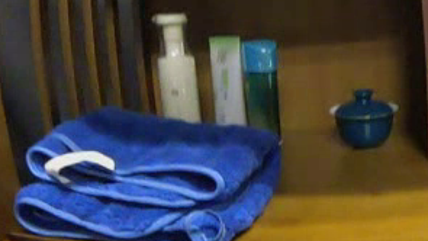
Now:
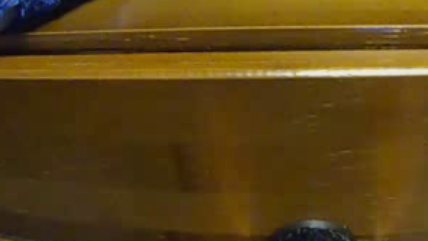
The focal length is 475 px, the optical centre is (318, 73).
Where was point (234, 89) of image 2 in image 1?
out of view
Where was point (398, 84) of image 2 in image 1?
out of view
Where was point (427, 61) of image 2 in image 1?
out of view
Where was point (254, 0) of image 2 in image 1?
out of view
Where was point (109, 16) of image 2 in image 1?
out of view
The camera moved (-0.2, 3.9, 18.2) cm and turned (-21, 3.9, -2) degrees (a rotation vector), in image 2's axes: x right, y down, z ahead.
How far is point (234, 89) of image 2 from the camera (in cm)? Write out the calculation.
Match in image 1: out of view, so can't triangulate
Estimated depth ≈ 10.9 cm
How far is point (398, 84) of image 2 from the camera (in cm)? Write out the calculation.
Match in image 1: out of view, so can't triangulate
Estimated depth ≈ 10.8 cm
